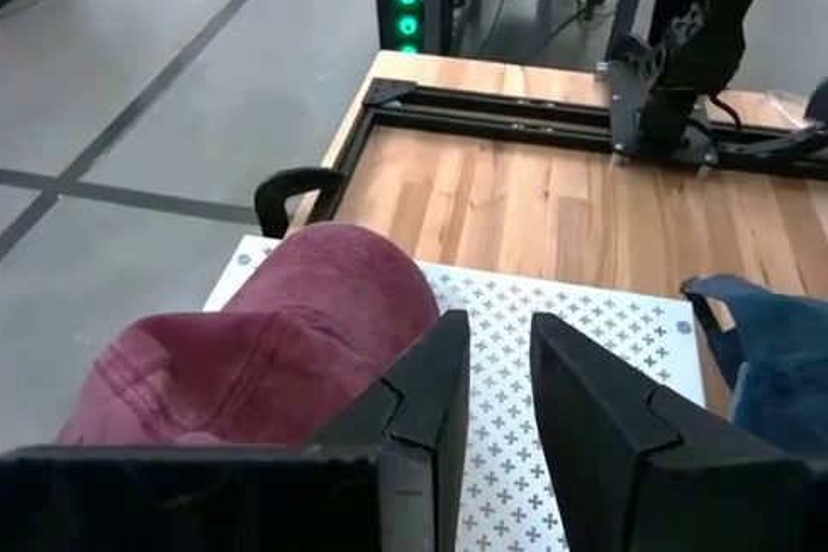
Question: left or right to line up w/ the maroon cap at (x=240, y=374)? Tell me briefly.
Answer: Going by the photo, left.

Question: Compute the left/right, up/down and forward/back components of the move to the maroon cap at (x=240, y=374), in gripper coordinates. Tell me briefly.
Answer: You'd move 4.4 inches left, 3.4 inches down and 5.0 inches forward.

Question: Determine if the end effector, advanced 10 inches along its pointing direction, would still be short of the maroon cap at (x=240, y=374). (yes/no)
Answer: No.

